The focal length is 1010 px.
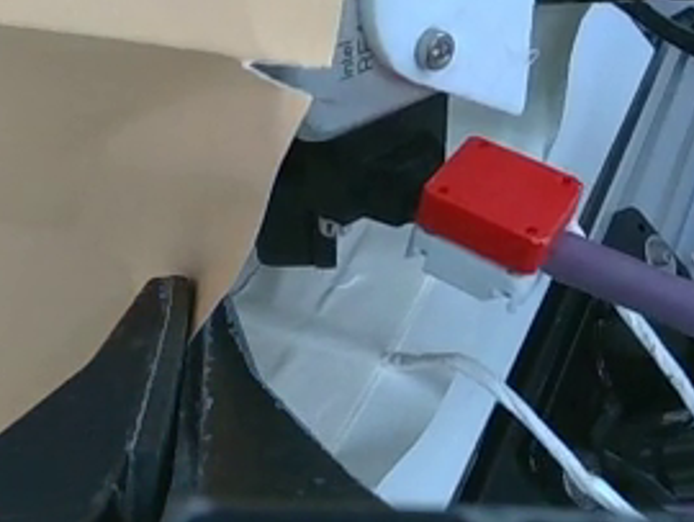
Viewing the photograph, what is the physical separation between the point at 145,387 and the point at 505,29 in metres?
0.077

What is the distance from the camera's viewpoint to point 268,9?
11.2 cm

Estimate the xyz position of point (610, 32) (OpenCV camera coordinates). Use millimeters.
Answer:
(173, -152, 684)

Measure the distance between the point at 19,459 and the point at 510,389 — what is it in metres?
0.459

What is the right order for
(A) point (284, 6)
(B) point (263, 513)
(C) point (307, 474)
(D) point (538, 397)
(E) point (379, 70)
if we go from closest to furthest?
(B) point (263, 513)
(C) point (307, 474)
(A) point (284, 6)
(E) point (379, 70)
(D) point (538, 397)

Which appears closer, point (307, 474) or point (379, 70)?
point (307, 474)

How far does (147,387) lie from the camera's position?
10.1cm

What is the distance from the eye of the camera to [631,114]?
67.2 cm

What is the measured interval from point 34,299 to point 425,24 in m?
0.082

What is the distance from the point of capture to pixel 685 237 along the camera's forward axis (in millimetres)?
675

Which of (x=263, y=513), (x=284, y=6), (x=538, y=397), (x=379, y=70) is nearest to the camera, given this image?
(x=263, y=513)

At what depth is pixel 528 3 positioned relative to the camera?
5.79 inches

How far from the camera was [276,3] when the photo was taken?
0.367 ft

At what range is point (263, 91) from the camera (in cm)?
12.0

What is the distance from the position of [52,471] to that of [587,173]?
0.569 metres

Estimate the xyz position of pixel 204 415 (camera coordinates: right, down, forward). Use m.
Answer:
(-0.013, 0.014, 0.095)

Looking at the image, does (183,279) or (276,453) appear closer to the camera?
(276,453)

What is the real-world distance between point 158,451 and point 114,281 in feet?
0.236

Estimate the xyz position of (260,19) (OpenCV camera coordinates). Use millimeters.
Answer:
(-10, -27, 112)

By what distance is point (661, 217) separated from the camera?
66.3 centimetres

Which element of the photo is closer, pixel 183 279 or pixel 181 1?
pixel 181 1

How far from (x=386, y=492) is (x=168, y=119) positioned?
34.5cm

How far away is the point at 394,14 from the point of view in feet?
0.428
